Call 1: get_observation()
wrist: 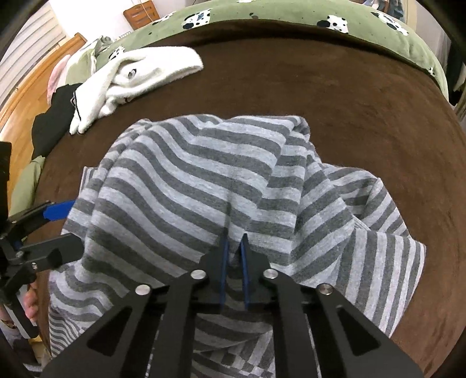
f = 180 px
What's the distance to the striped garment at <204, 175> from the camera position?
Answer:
12.4 centimetres.
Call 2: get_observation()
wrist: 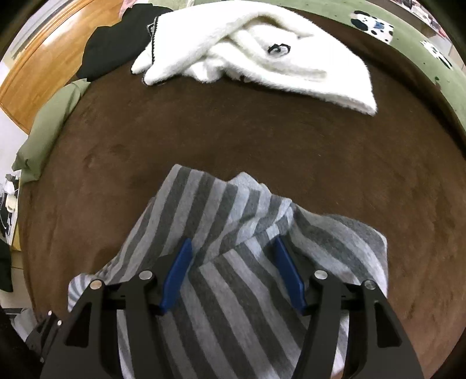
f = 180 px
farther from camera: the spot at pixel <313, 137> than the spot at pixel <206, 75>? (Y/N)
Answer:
N.
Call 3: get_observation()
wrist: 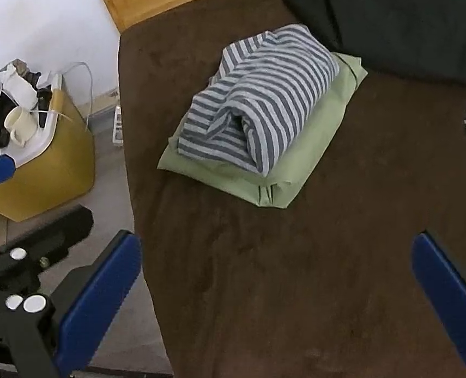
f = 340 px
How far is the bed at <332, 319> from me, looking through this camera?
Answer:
44.3 centimetres.
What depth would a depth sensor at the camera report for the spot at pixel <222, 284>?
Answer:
50.8 centimetres.
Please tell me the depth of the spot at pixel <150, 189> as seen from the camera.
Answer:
62.4 centimetres.
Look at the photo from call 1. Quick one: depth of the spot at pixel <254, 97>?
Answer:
24.6 centimetres.
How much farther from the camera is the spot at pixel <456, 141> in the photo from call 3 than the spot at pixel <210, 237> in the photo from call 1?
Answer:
40.5 centimetres.
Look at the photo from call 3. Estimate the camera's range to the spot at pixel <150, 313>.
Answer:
96.6 centimetres.
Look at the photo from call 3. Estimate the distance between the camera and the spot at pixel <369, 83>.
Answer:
62.1 centimetres.
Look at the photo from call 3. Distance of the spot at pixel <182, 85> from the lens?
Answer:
74.0 centimetres.
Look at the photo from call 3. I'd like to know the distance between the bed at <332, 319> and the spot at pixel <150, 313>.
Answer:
68.2 centimetres.
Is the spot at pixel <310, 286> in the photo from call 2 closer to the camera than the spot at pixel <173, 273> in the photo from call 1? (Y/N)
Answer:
Y.
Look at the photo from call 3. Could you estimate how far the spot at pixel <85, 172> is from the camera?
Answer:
119.9 centimetres.
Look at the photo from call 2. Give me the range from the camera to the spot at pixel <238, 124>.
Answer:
21.1 centimetres.
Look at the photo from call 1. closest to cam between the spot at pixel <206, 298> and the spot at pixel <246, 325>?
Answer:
The spot at pixel <206, 298>.
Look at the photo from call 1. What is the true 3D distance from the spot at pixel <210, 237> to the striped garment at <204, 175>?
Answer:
4.3 centimetres.
